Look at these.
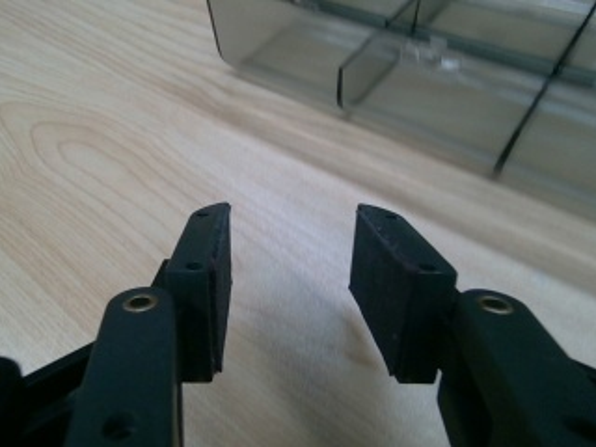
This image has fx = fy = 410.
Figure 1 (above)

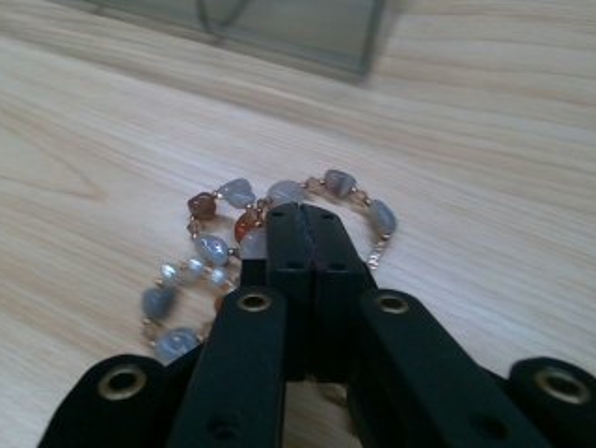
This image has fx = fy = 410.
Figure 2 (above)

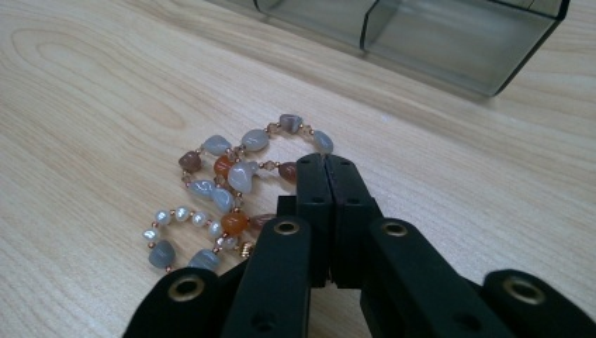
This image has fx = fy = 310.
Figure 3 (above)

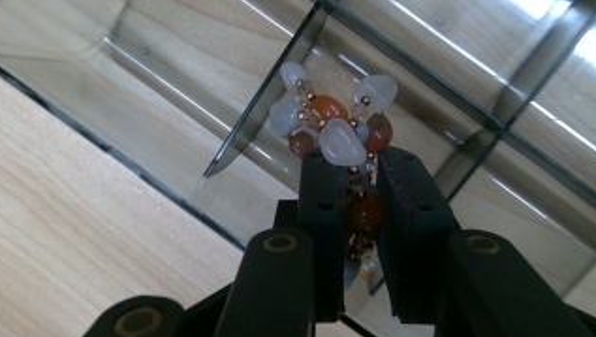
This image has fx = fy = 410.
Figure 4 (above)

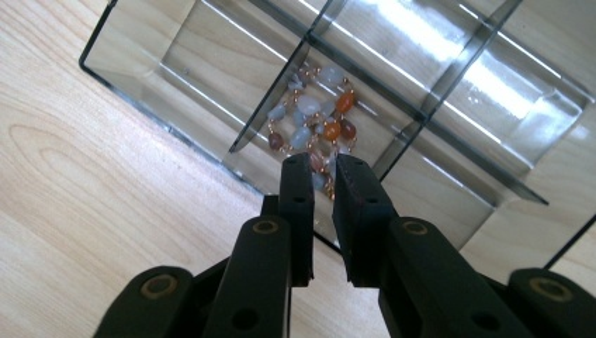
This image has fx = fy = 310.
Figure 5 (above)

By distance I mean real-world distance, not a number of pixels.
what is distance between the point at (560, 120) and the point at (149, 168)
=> ~8.0 in
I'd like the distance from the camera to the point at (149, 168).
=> The depth is 6.5 in.
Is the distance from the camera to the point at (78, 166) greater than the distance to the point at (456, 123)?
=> Yes
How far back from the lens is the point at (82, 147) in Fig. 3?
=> It's 5.0 in away.
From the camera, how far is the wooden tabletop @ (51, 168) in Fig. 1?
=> Looks like 6.1 in.
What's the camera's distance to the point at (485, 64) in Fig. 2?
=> 6.1 in or so.
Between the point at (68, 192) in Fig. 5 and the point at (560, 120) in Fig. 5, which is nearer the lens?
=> The nearer one is the point at (560, 120) in Fig. 5.
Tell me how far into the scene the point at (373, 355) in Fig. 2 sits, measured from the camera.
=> About 2.6 in from the camera.
